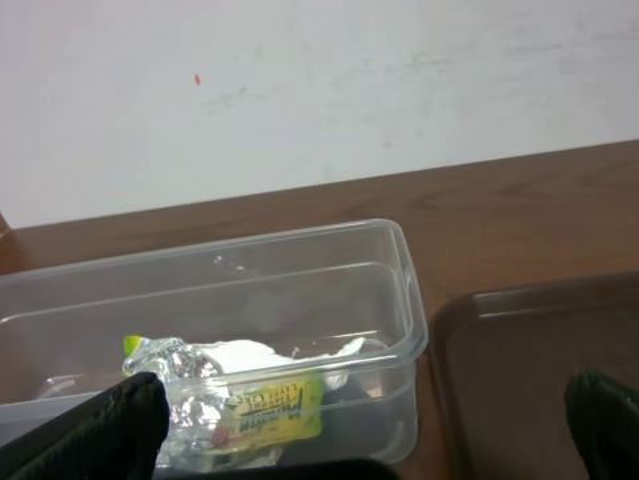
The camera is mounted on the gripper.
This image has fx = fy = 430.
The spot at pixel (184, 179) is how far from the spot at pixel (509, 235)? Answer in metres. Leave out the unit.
0.446
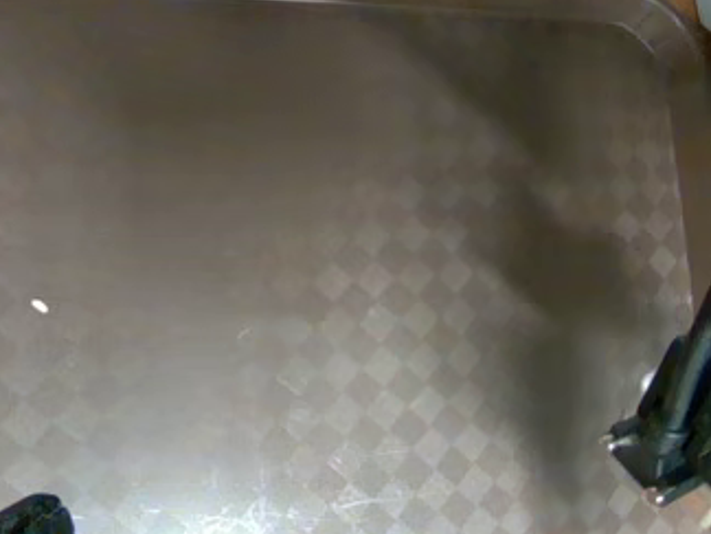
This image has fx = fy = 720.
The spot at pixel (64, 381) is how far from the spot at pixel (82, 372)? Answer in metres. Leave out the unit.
0.007
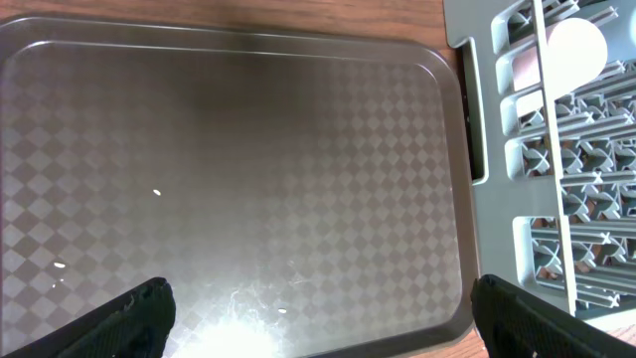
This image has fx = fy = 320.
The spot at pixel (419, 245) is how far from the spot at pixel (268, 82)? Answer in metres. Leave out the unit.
0.214
